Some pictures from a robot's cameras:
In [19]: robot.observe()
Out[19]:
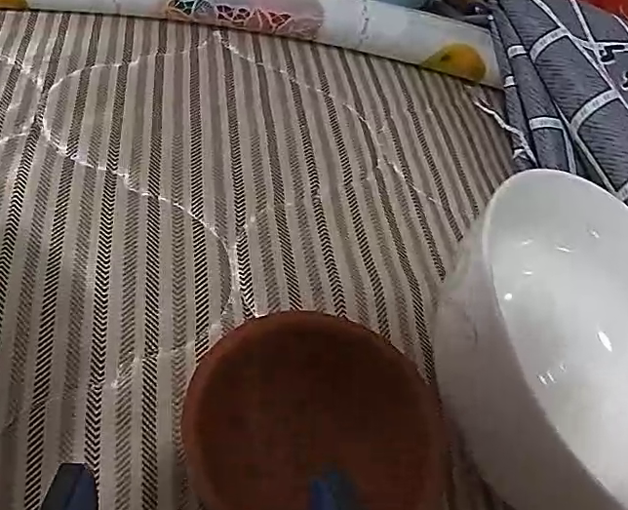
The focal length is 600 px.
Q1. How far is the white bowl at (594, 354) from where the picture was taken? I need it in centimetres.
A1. roughly 21 centimetres

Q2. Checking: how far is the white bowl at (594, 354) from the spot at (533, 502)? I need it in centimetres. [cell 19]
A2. roughly 8 centimetres

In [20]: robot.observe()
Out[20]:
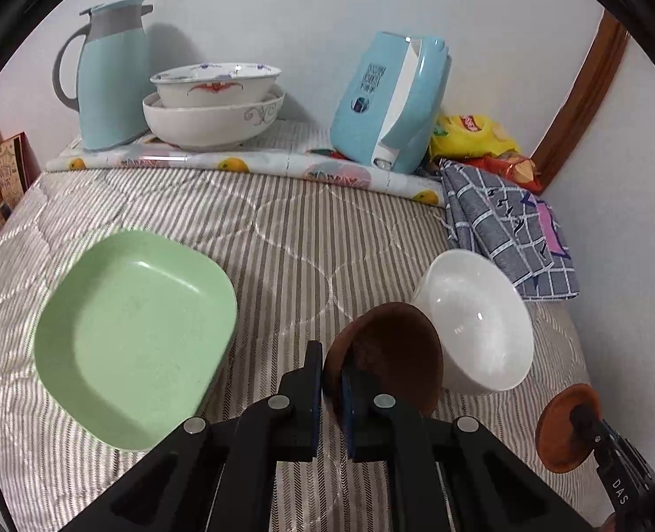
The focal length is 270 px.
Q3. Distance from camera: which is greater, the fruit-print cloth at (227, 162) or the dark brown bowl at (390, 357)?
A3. the fruit-print cloth

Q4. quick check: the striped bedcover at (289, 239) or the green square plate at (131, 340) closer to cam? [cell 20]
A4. the green square plate

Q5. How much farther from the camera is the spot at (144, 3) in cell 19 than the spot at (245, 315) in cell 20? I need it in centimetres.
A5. 6 centimetres

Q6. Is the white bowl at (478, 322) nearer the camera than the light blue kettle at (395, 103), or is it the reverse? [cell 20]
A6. the white bowl

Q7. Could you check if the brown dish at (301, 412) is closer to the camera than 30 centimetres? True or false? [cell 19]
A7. true

